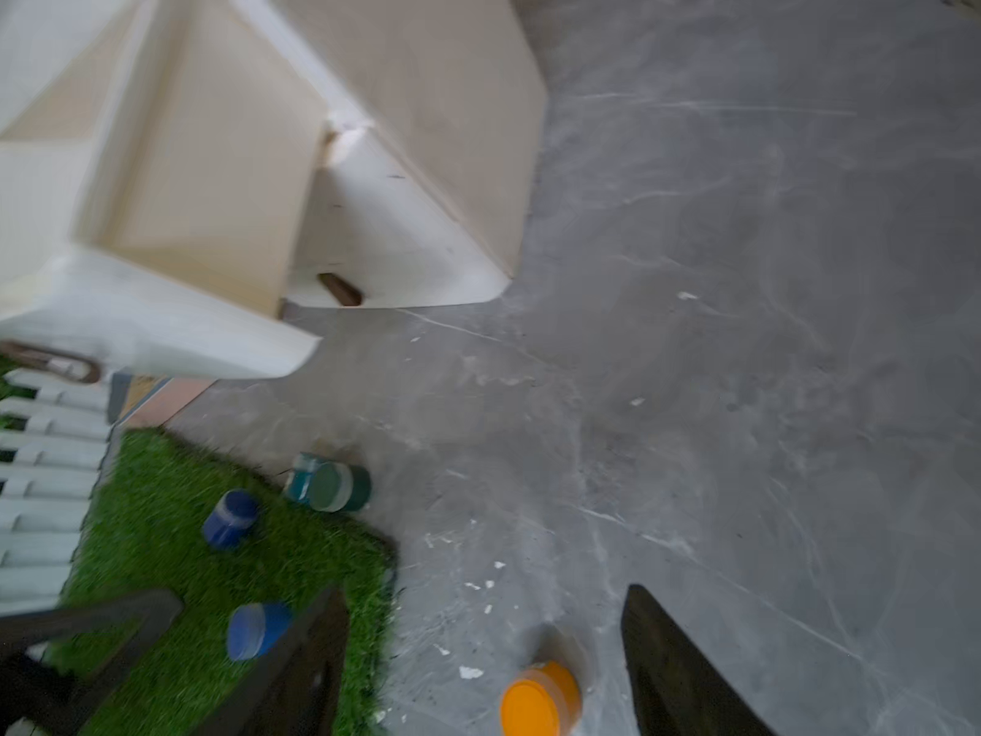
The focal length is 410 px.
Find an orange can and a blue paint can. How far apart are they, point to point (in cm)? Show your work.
Orange can: pixel (544, 698), depth ≈ 20.3 cm
Blue paint can: pixel (229, 522), depth ≈ 35.4 cm
Gap across the image ≈ 24.7 cm
Depth gap = 35.4 - 20.3 = 15.1 cm
Total distance = sqrt(gap across the image^2 + depth gap^2) = sqrt(24.7^2 + 15.1^2) = 28.9 cm
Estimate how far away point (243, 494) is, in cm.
37.5
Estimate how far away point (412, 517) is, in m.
0.30
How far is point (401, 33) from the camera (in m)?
0.21
